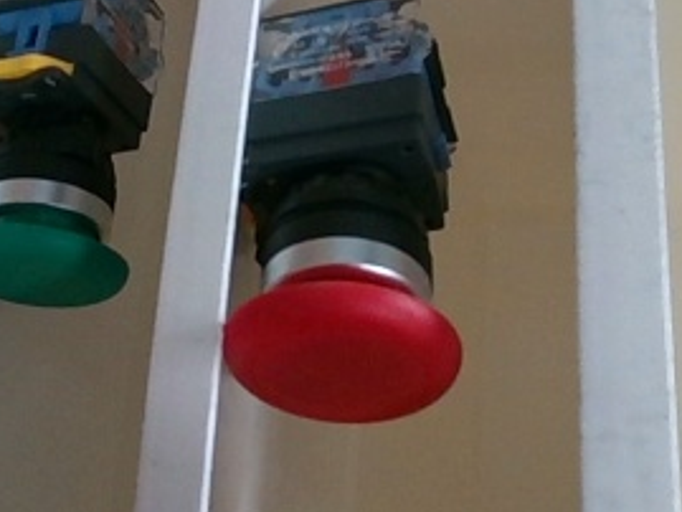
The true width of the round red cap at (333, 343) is four centimetres.
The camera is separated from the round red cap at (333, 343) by fifteen centimetres.
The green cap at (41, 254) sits nineteen centimetres from the camera.
